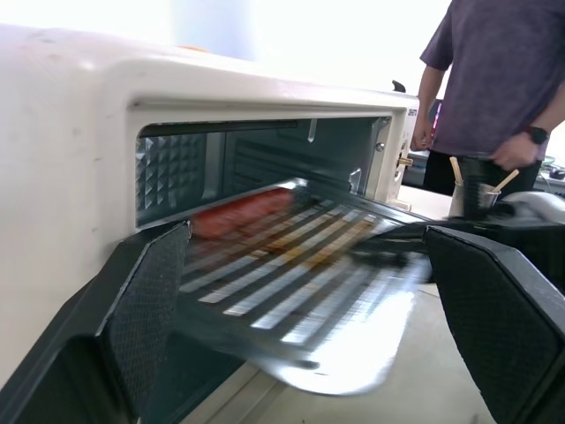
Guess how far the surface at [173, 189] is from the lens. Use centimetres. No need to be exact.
Roughly 36cm.
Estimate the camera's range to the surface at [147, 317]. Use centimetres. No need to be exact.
Around 7cm.
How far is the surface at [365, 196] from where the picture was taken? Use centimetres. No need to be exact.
36cm.
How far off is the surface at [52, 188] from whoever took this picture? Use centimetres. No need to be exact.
Depth: 9cm.
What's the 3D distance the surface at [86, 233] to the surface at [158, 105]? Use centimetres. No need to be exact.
Looks like 4cm.
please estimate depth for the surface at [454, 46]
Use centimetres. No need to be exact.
That's 102cm.
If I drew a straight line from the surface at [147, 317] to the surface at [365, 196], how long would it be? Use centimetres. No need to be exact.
Close to 31cm.
